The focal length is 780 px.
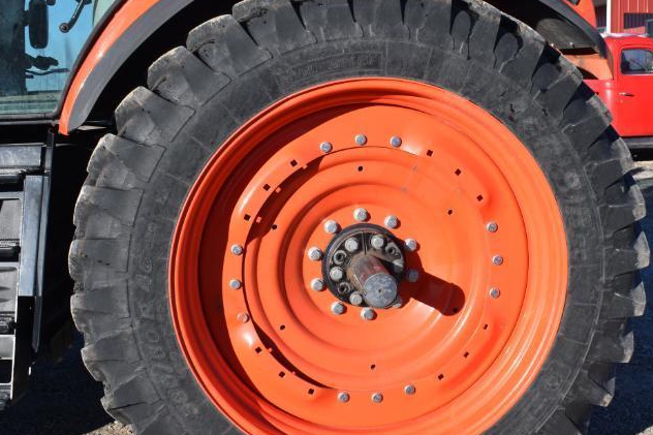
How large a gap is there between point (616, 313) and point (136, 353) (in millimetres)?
1369

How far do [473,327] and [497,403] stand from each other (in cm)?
24

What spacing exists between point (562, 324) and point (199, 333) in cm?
105

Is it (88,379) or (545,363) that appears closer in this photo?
(545,363)

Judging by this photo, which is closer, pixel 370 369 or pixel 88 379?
pixel 370 369

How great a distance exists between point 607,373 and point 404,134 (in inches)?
36.7

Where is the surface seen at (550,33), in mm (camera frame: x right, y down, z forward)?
(776, -638, 2663)

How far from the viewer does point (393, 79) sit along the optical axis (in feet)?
7.24

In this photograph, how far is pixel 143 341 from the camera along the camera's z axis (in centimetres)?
221

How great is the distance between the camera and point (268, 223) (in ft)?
7.64

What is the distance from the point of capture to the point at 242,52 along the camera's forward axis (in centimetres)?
216

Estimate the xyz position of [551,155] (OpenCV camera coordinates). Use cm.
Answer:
(65, -18, 221)

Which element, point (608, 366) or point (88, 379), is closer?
point (608, 366)

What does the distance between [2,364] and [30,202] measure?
4.97 ft

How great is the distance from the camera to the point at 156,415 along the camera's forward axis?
2.23m

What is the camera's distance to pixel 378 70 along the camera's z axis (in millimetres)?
2194

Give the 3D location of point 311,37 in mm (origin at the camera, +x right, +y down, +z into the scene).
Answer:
(-40, -495, 2163)

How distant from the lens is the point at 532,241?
233 centimetres

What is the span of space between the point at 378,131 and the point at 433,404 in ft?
2.74

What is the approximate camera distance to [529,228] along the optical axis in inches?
91.7

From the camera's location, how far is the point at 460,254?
2.36 m
